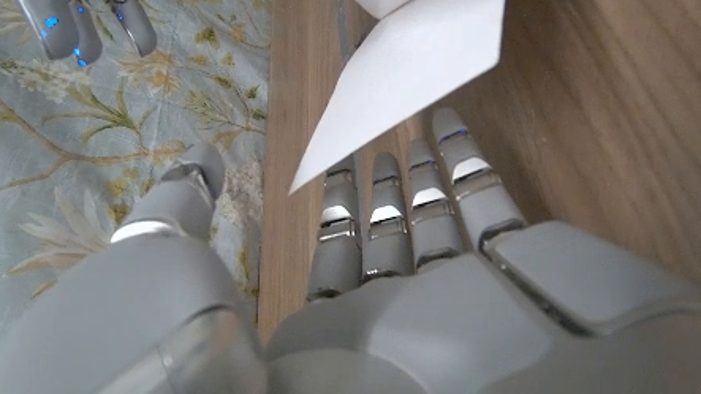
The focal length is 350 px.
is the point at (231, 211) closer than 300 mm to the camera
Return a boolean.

false

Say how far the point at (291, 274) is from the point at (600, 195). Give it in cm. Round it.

About 32 cm.

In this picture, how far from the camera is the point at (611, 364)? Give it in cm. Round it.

Looks like 5 cm.

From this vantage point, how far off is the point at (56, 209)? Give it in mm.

384 mm.

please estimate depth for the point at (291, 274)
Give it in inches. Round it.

Looks like 16 in.

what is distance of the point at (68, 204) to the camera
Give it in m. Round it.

It's 0.40 m away.

